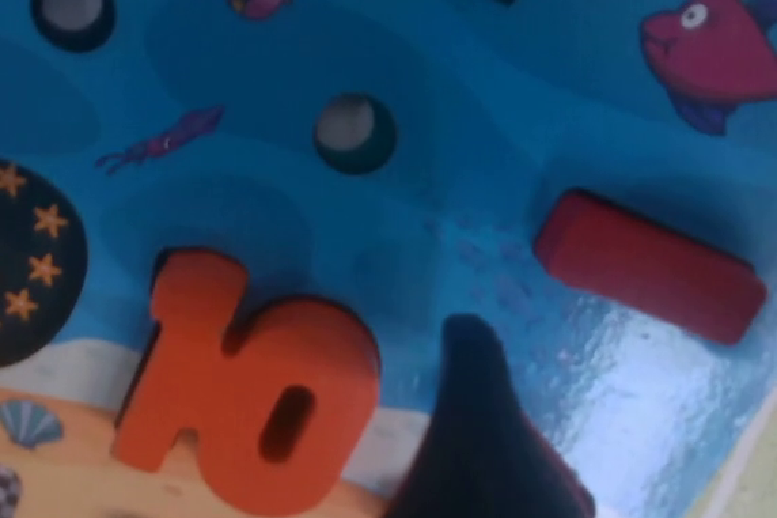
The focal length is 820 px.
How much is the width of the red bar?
Approx. 1.4 cm

